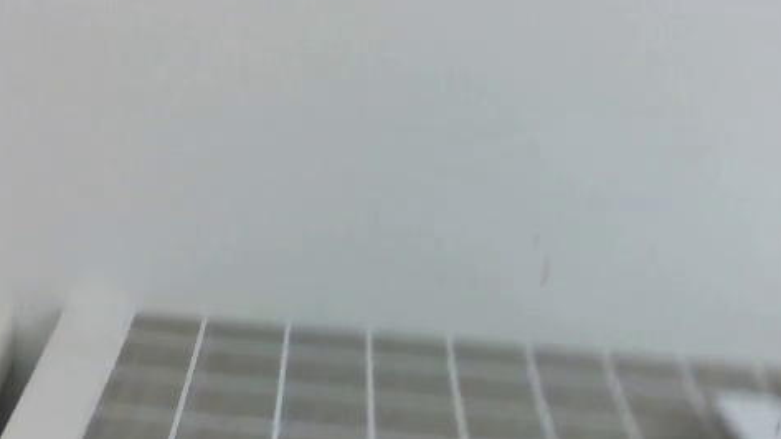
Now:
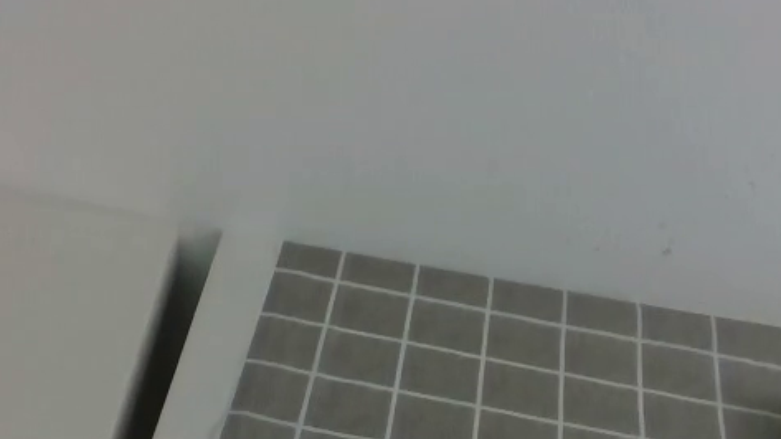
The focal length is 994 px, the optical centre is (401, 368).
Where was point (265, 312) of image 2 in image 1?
[117, 367]
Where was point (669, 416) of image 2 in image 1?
[581, 430]
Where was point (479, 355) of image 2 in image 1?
[366, 391]
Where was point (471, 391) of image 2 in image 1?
[361, 423]
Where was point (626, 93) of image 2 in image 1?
[485, 80]
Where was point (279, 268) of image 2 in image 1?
[132, 332]
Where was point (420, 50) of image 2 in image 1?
[269, 48]
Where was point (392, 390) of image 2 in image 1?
[271, 425]
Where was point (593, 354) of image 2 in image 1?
[489, 385]
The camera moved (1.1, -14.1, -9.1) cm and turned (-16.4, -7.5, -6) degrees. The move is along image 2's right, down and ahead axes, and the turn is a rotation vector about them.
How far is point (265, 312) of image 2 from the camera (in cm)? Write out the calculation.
In image 1: (117, 367)
Lens distortion: small
Corrected for the turn = (117, 367) rotated by (16.4, 7.5, 6) degrees = (261, 55)
Parallax in y = 55 - 312 = -257 px
Pixels from centre = 55 - 368 = -313 px
Depth = (focal length × move down - pixels from centre × move ahead) / parallax = (994 × (-14.1) - (-313) × (-9.1)) / (-257) = (-14015.4 - 2848.3) / (-257) = -16863.7 / (-257) = 65.6 cm
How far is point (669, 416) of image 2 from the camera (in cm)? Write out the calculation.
In image 1: (581, 430)
Lens distortion: small
Corrected for the turn = (581, 430) rotated by (16.4, 7.5, 6) degrees = (733, 166)
Parallax in y = 166 - 416 = -250 px
Pixels from centre = 166 - 368 = -202 px
Depth = (focal length × move down - pixels from centre × move ahead) / parallax = (994 × (-14.1) - (-202) × (-9.1)) / (-250) = (-14015.4 - 1838.2) / (-250) = -15853.6 / (-250) = 63.4 cm
